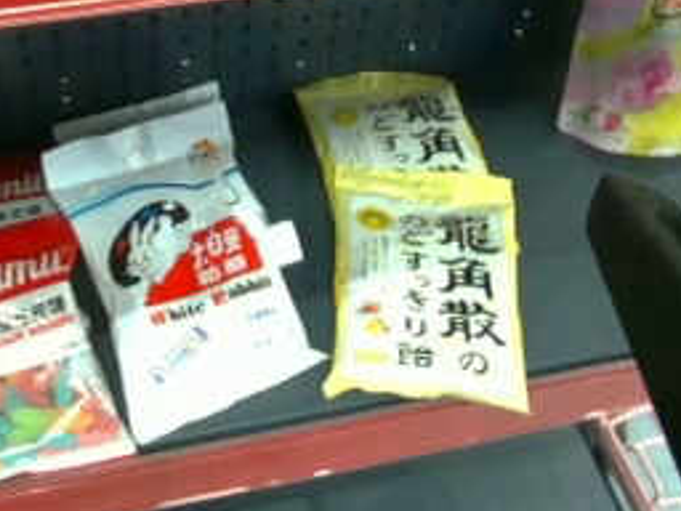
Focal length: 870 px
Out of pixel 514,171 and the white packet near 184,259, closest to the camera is the white packet near 184,259.
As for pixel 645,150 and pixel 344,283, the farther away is pixel 645,150.
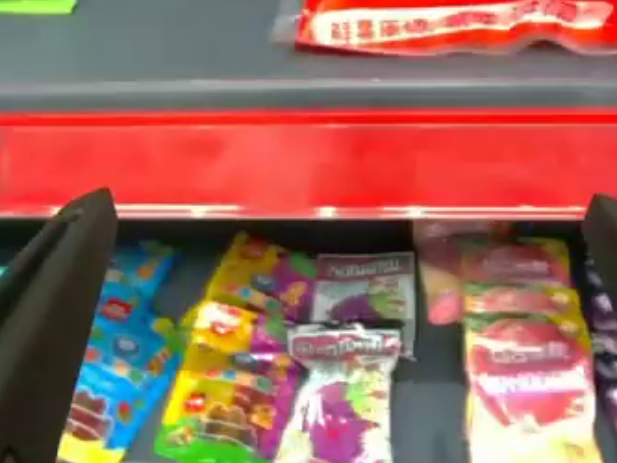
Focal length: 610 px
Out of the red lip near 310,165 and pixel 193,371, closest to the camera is the red lip near 310,165.
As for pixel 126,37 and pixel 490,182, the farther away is pixel 126,37.
